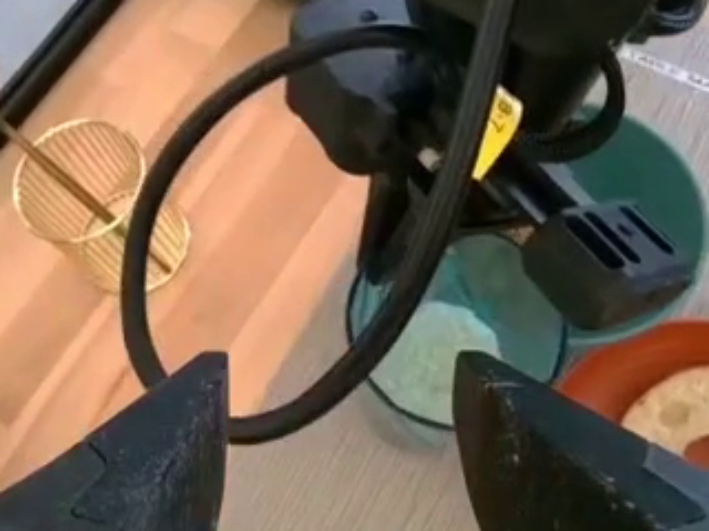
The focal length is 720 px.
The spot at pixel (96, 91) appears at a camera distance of 21.4 inches.
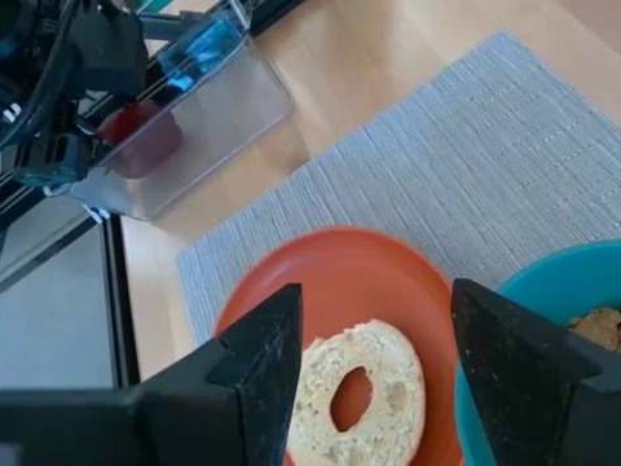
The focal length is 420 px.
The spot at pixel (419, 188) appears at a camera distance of 12.9 inches.
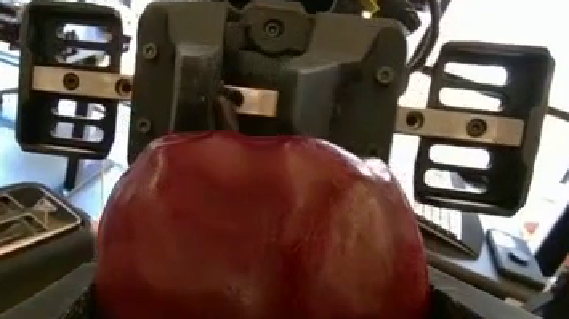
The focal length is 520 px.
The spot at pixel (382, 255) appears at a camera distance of 3.5 inches.
